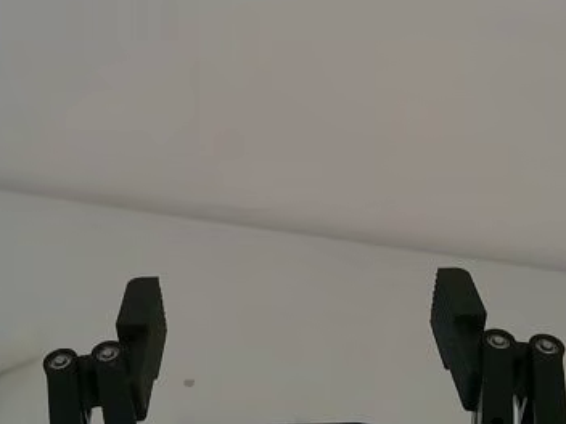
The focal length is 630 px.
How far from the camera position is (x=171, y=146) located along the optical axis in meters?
0.468

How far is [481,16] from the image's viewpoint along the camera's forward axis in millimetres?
372

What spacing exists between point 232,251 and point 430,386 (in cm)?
16.2

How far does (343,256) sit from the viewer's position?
1.394 ft

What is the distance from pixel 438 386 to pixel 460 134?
0.169 metres

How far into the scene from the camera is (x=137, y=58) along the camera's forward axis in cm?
43.9

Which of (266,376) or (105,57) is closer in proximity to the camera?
(266,376)

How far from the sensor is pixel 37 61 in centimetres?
45.8

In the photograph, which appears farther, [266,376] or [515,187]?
[515,187]

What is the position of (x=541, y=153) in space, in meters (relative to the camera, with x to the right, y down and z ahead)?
(0.165, -0.038, 0.406)

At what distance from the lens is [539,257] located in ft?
1.447

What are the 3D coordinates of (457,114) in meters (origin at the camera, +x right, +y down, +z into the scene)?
(0.111, -0.062, 0.405)

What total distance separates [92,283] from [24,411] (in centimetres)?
10.2

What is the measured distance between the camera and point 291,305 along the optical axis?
0.373 metres

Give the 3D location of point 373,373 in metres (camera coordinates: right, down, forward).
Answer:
(0.047, 0.084, 0.327)

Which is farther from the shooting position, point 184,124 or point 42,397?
point 184,124

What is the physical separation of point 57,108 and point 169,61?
0.341 feet

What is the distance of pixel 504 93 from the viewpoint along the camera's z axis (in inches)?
15.43

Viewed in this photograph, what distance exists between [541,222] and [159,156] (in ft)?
0.903

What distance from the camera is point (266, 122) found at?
439 mm

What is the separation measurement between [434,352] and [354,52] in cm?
19.0
